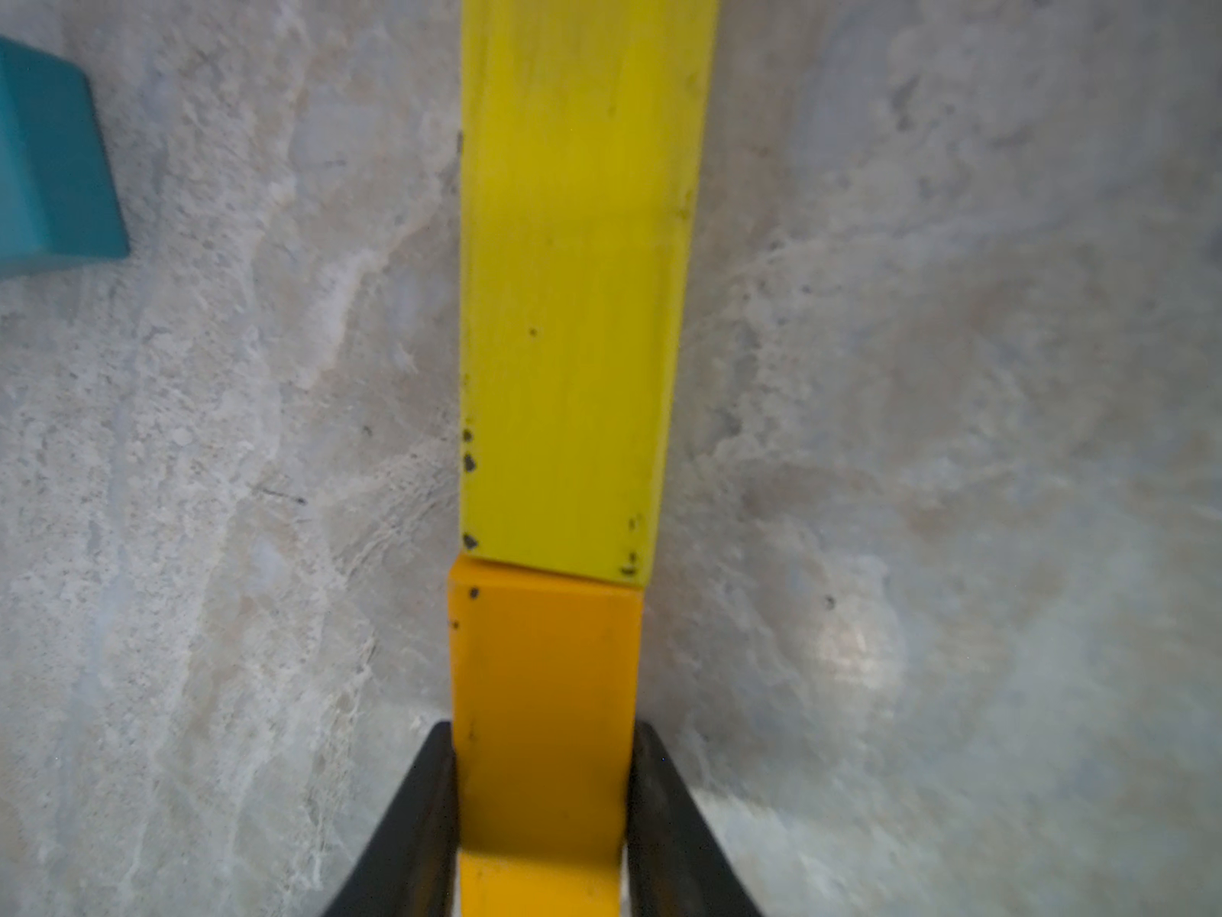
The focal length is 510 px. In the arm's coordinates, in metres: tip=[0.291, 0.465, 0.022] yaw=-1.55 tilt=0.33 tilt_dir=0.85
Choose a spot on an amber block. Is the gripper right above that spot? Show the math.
Amber block: at (544, 659)
Where the gripper would land: (551, 751)
Gap right in the image ~ 0.003 m
Gap up in the image ~ 0.027 m
Image right, in the arm's axes = (cos(yaw), sin(yaw)) = (cos(-1.55), sin(-1.55)) = (0.021, -1.000)
Image up, in the arm's axes = (-sin(yaw), cos(yaw)) = (1.000, 0.021)
Move = gap right * image right + gap up * image up = 0.003 * (0.021, -1.000) + 0.027 * (1.000, 0.021) = (0.027, -0.002) m
Target = tip + move = (0.291, 0.465) + (0.027, -0.002) = (0.318, 0.463) m
Length of the move = sqrt(0.027**2 + (-0.002)**2) = 0.027 m
Lined up (within 0.02 m)? 0.027 >= 0.02, so no
